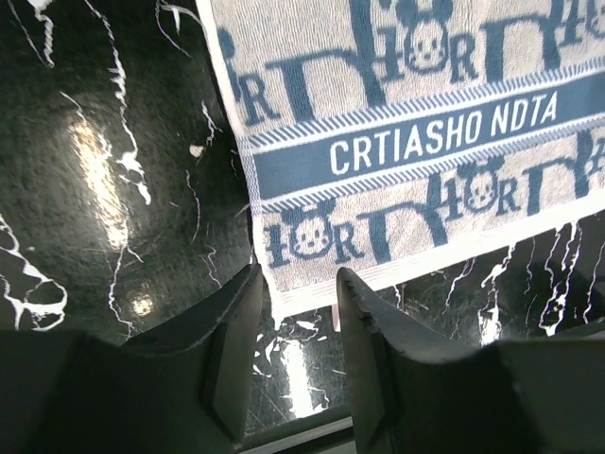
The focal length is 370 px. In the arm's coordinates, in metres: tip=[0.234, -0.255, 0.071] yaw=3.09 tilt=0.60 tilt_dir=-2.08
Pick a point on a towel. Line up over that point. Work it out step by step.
Towel: at (417, 136)
Where the gripper would land: (271, 234)
Offset right in the image ≈ 0.081 m
Offset up in the image ≈ 0.050 m
Image right, in the arm's axes = (cos(yaw), sin(yaw)) = (cos(3.09), sin(3.09)) = (-0.999, 0.052)
Image up, in the arm's axes = (-sin(yaw), cos(yaw)) = (-0.052, -0.999)
Move = offset right × image right + offset up × image up = 0.081 × (-0.999, 0.052) + 0.050 × (-0.052, -0.999) = (-0.084, -0.046) m
Goal = tip + move = (0.234, -0.255) + (-0.084, -0.046) = (0.150, -0.301) m
Distance to move = √((-0.084)² + (-0.046)²) = 0.096 m
Already lined up (within 0.02 m)? 0.096 ≥ 0.02, so no
